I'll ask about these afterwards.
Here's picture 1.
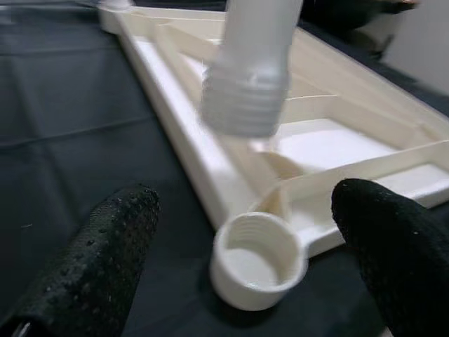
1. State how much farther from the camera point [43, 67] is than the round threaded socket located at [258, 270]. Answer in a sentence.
In this image, point [43, 67] is behind the round threaded socket located at [258, 270] by roughly 16.2 centimetres.
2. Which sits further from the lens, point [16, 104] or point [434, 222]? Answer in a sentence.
Of point [434, 222] and point [16, 104], the one with the larger depth is point [16, 104].
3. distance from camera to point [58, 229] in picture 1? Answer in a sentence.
Point [58, 229] in picture 1 lies at roughly 19.8 centimetres from the camera.
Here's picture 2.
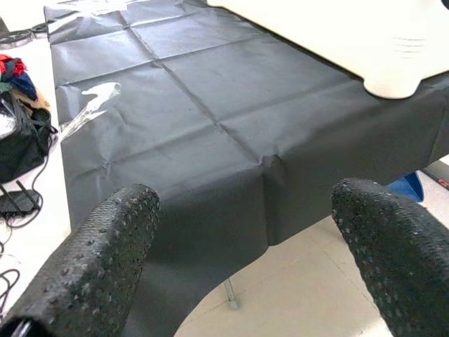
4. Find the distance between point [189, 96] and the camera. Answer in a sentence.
In camera coordinates, point [189, 96] has a depth of 36.8 centimetres.
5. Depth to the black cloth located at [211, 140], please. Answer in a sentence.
The black cloth located at [211, 140] appears at a camera distance of 30.0 centimetres.
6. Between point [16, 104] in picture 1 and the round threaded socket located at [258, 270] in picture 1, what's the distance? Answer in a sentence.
The real-world distance between point [16, 104] in picture 1 and the round threaded socket located at [258, 270] in picture 1 is approximately 28.5 centimetres.
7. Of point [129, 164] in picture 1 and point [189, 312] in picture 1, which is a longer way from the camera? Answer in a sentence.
Comparing how far point [129, 164] in picture 1 and point [189, 312] in picture 1 are from the camera, the farther is point [129, 164] in picture 1.
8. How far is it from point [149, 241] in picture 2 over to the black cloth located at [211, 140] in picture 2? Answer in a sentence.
The vector from point [149, 241] in picture 2 to the black cloth located at [211, 140] in picture 2 has a length of 21.2 centimetres.
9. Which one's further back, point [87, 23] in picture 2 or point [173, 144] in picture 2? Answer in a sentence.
Between point [87, 23] in picture 2 and point [173, 144] in picture 2, the one lying at greater depth is point [87, 23] in picture 2.
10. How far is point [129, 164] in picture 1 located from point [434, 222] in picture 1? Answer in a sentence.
In the real scene, point [129, 164] in picture 1 and point [434, 222] in picture 1 are separated by 23.5 centimetres, point to point.
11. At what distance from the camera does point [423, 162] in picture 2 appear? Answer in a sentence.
The scene depth at point [423, 162] in picture 2 is 38.7 centimetres.
